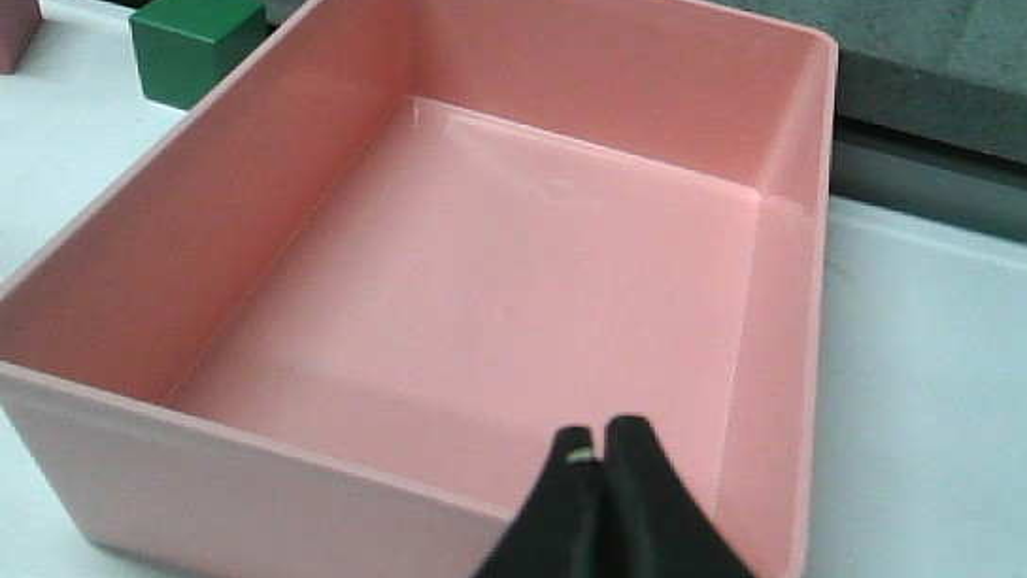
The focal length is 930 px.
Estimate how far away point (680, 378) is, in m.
0.42
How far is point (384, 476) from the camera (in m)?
0.25
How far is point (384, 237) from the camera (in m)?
0.45
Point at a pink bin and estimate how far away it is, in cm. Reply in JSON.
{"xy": [501, 203], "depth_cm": 49.0}
